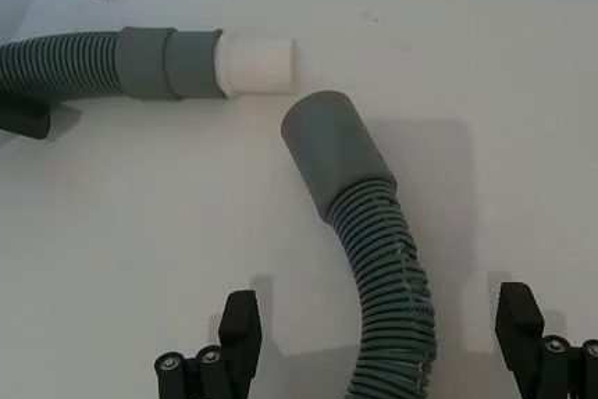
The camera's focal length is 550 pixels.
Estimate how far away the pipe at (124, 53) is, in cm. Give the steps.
Actual size ≈ 2.3 cm
Edge pixels: (124, 29), (124, 95)
Apparent size = 95 - 29 = 66 px
Depth = focal length × actual size / apparent size = 550 × 2.3 / 66 = 19.2 cm
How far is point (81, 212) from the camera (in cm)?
20.1
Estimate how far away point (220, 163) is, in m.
0.202
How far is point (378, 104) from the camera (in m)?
0.203
